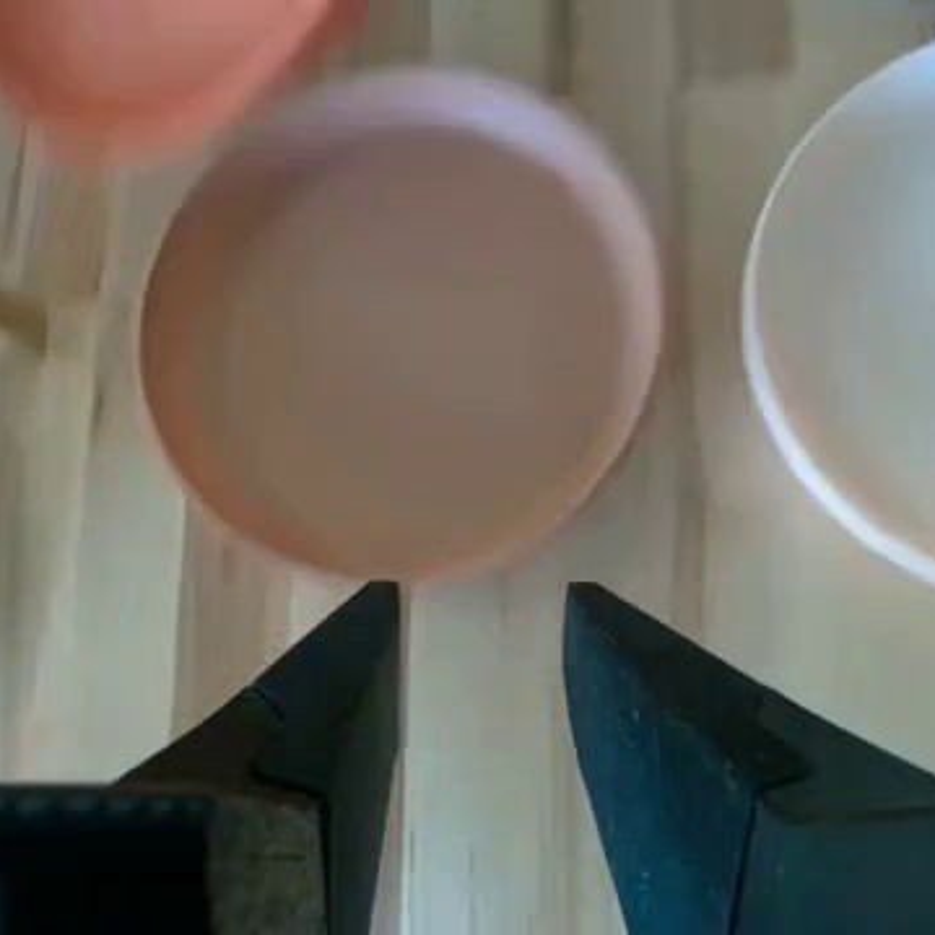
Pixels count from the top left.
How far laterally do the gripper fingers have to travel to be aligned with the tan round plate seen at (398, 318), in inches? Probably 0.7 in left.
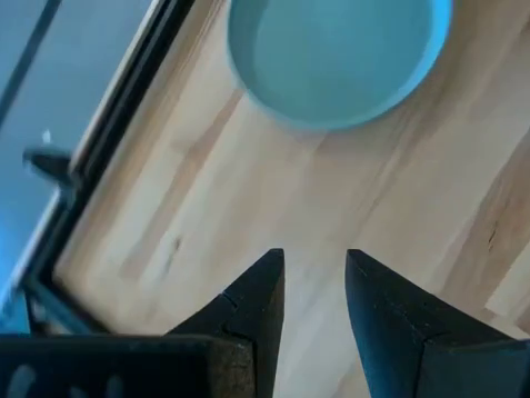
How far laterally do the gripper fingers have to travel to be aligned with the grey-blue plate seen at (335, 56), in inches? Probably 1.2 in right.
